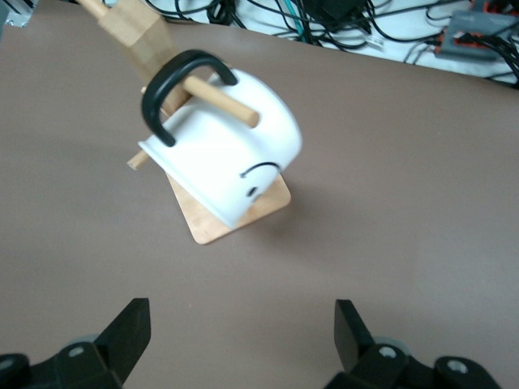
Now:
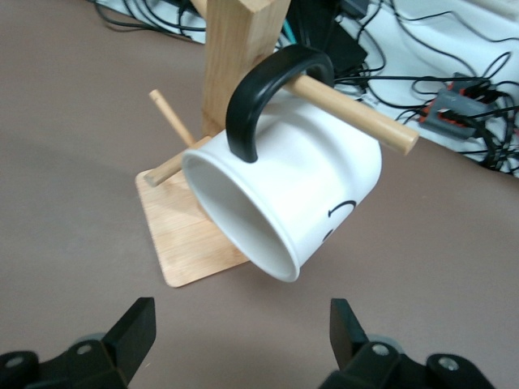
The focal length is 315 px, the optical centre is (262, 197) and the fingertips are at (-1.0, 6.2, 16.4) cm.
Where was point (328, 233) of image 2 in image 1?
[251, 190]
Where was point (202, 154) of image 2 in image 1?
[142, 145]
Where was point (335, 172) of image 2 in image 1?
[245, 141]
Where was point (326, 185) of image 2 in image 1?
[235, 154]
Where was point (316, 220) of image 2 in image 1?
[231, 183]
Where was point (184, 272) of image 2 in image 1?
[208, 231]
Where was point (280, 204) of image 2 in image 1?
[196, 174]
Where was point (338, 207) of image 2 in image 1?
[252, 169]
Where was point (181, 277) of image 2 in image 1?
[206, 235]
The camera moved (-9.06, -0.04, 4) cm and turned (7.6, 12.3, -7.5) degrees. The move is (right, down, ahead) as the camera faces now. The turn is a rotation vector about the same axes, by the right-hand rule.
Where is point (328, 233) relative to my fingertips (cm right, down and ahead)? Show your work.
In image 1: (251, 190)
Lens distortion: small
Without the rotation = (251, 190) rotated by (-7.6, -12.3, 7.5) degrees = (180, 226)
Parallax in x = 180 - 328 = -148 px
Pixels from centre = 180 - 262 = -82 px
Depth = (focal length · move right - pixels from centre · move ahead) / parallax = (315 · (-9.06) - (-82) · 4) / (-148) = (-2853.9 - (-328)) / (-148) = -2525.9 / (-148) = 17.1 cm
Right of the camera = (x - centre x) · depth / focal length = (328 - 262) · 17.1 / 315 = 3.6 cm
Down from the camera = (y - centre y) · depth / focal length = (233 - 197) · 17.1 / 315 = 2.0 cm
From the fingertips = (right, down, depth) - fingertips = (3.6, 2.0, 17.1) - (-1.0, 6.2, 16.4) = (4.6, -4.2, 0.7) cm
Would the fingertips close on that exact spot? no
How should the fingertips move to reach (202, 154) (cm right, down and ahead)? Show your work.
In image 1: (142, 145)
Lens distortion: small
Without the rotation = (142, 145) rotated by (-7.6, -12.3, 7.5) degrees = (66, 163)
Parallax in x = 66 - 202 = -136 px
Pixels from centre = 66 - 262 = -196 px
Depth = (focal length · move right - pixels from centre · move ahead) / parallax = (315 · (-9.06) - (-196) · 4) / (-136) = (-2853.9 - (-784)) / (-136) = -2069.9 / (-136) = 15.2 cm
Right of the camera = (x - centre x) · depth / focal length = (202 - 262) · 15.2 / 315 = -2.9 cm
Down from the camera = (y - centre y) · depth / focal length = (154 - 197) · 15.2 / 315 = -2.1 cm
From the fingertips = (right, down, depth) - fingertips = (-2.9, -2.1, 15.2) - (-1.0, 6.2, 16.4) = (-1.9, -8.3, -1.2) cm
Would the fingertips close on that exact spot? no
